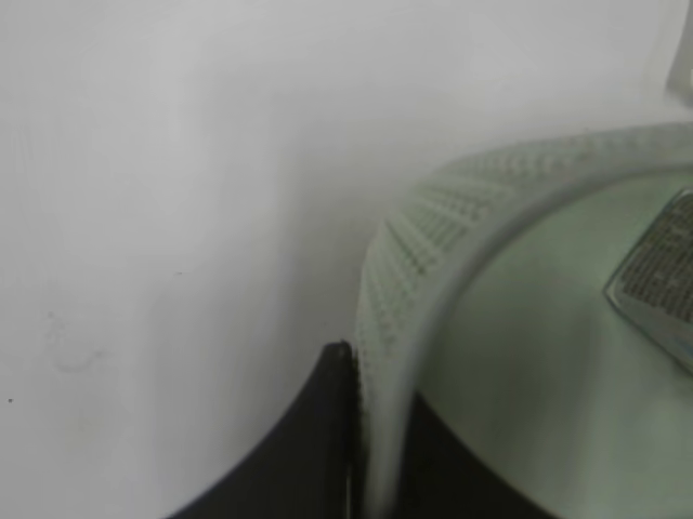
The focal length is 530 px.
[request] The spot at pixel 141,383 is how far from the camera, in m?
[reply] It's roughly 0.197 meters from the lens.
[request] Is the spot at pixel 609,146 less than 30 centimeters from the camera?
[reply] yes
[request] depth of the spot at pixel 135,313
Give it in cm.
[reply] Its depth is about 19.0 centimeters.
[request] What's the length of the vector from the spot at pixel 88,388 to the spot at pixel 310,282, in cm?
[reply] I get 9.0 centimeters.
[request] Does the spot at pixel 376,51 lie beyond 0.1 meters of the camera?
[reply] yes
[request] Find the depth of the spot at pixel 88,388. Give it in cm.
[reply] 19.6 centimeters, roughly.
